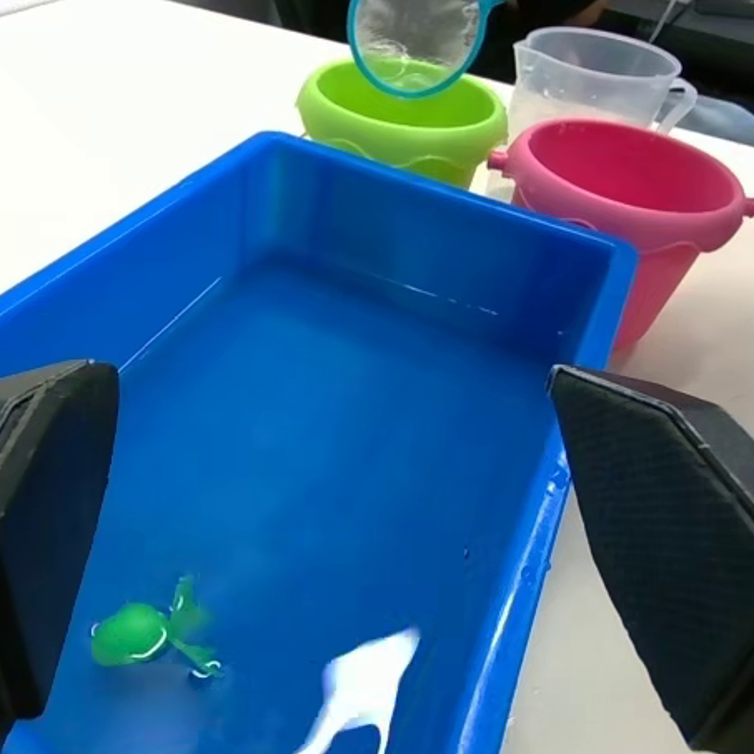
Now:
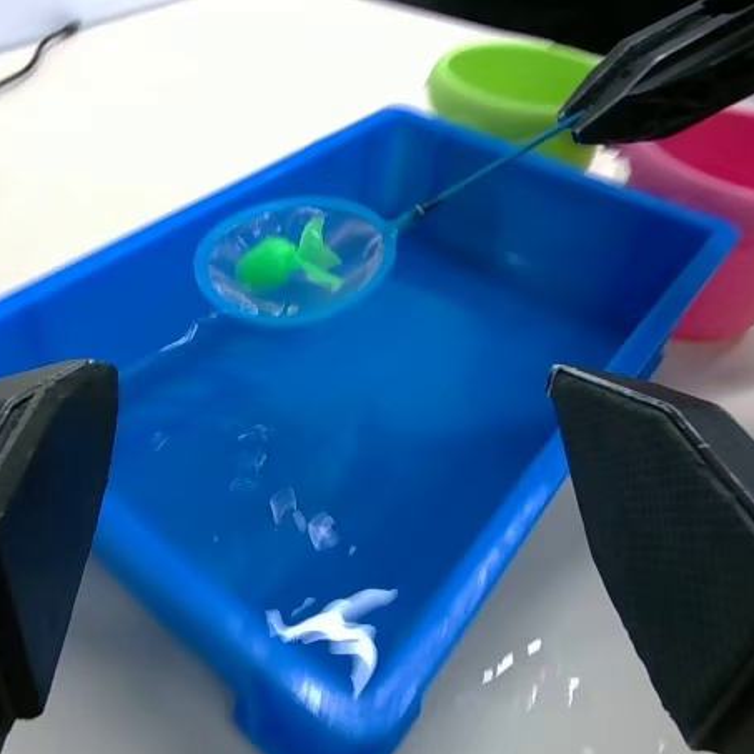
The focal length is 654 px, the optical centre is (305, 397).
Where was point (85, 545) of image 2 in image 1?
on the gripper
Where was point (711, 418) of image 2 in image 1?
on the gripper
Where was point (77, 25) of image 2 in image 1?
out of view
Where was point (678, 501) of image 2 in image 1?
on the gripper
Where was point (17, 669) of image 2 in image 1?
on the gripper
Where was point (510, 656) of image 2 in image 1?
hidden
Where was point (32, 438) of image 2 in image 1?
on the gripper
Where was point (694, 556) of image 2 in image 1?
on the gripper
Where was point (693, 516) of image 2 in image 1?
on the gripper
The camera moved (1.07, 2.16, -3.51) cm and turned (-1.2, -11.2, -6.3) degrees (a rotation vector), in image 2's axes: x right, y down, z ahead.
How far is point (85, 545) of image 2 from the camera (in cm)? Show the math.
Same point in image 1: it moves with the camera, so can't triangulate
Estimated depth ~ 8.1 cm
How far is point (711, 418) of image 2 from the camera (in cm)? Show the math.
Same point in image 1: it moves with the camera, so can't triangulate
Estimated depth ~ 7.1 cm
